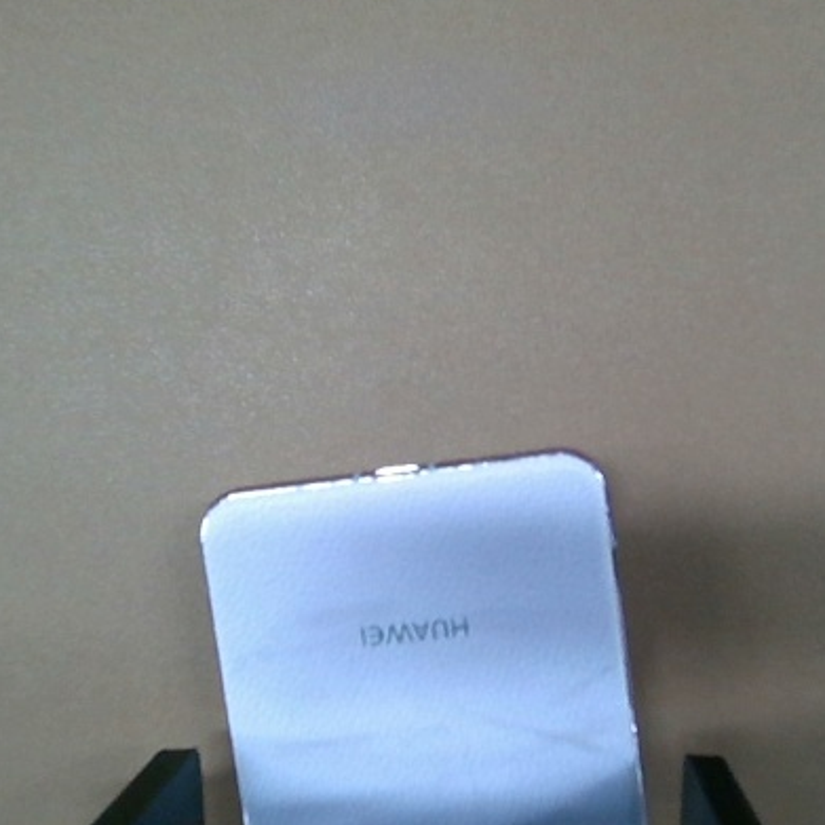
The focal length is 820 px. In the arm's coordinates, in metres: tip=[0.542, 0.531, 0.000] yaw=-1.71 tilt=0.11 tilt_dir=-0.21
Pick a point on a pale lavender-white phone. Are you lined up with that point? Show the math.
Pale lavender-white phone: pixel (425, 686)
Going straight down, the gripper lands at: (449, 775)
Gap right in the picture ≈ -0.003 m
Gap up in the picture ≈ 0.023 m
Picture right, in the arm's axes = (cos(yaw), sin(yaw)) = (cos(-1.71), sin(-1.71)) = (-0.139, -0.990)
Picture up, in the arm's axes = (-sin(yaw), cos(yaw)) = (0.990, -0.139)
Move = gap right · picture right + gap up · picture up = -0.003 · (-0.139, -0.990) + 0.023 · (0.990, -0.139) = (0.023, 0.000) m
Target = tip + move = (0.542, 0.531) + (0.023, 0.000) = (0.565, 0.531) m
Distance to move = √(0.023² + 0.000²) = 0.023 m
Lined up (within 0.02 m)? 0.023 ≥ 0.02, so no
